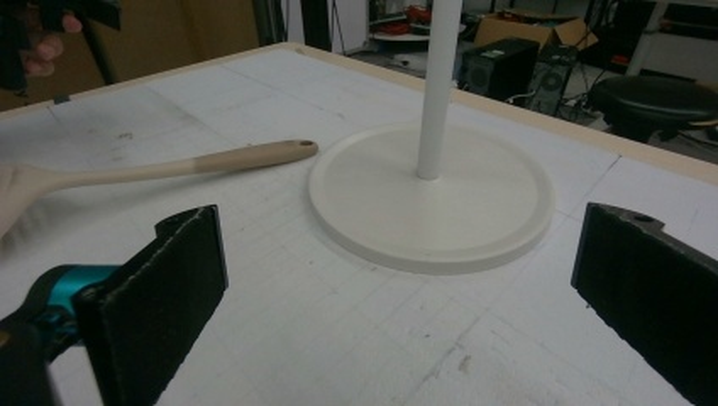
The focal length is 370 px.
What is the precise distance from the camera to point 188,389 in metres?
0.191

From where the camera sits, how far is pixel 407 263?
0.247 metres

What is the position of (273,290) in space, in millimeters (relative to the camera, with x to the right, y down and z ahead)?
(-56, 58, 242)

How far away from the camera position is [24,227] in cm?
29.9

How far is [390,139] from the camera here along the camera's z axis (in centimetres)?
37.8

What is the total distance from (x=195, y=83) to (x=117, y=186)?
0.893 feet

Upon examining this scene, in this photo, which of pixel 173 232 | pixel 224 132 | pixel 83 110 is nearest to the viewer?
pixel 173 232

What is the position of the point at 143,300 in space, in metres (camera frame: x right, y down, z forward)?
(-0.037, 0.017, 0.062)

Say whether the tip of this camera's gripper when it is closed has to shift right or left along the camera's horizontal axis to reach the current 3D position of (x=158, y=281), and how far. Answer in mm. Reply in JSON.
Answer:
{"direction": "left", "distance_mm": 45}

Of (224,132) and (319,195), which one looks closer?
(319,195)

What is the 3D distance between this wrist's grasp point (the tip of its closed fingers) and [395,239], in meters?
0.151

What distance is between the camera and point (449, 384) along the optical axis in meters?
0.190

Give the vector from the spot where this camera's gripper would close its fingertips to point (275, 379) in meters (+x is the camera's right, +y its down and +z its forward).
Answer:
(-0.053, 0.088, 0.082)

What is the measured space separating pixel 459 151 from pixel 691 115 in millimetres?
894

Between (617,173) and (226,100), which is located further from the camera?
(226,100)

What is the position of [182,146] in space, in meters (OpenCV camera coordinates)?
(-0.194, -0.062, 0.403)

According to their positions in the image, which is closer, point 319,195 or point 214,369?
point 214,369

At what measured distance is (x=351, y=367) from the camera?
0.652ft

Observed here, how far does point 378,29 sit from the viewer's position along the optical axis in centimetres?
285.1

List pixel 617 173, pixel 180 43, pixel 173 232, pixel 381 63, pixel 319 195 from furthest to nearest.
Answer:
pixel 381 63 > pixel 180 43 > pixel 617 173 > pixel 319 195 > pixel 173 232

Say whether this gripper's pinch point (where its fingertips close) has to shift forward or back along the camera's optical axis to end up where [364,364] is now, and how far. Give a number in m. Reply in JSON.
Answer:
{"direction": "forward", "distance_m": 0.087}

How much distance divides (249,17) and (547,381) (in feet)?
7.003

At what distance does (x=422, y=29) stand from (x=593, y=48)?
1173 mm

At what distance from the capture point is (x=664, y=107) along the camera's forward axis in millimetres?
911

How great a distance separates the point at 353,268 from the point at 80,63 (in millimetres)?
1927

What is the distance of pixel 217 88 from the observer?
539mm

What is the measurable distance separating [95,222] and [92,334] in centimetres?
30.6
